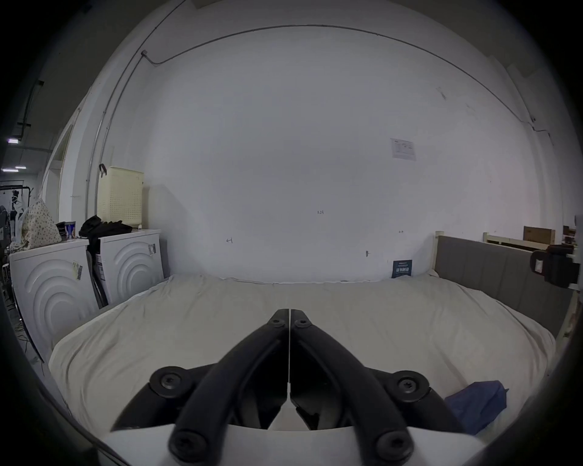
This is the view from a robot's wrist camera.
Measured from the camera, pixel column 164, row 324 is 50.1cm away.
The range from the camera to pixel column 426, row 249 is 110.1cm.
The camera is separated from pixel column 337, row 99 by 104.9cm.
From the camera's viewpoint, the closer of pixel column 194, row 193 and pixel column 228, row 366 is pixel column 228, row 366.
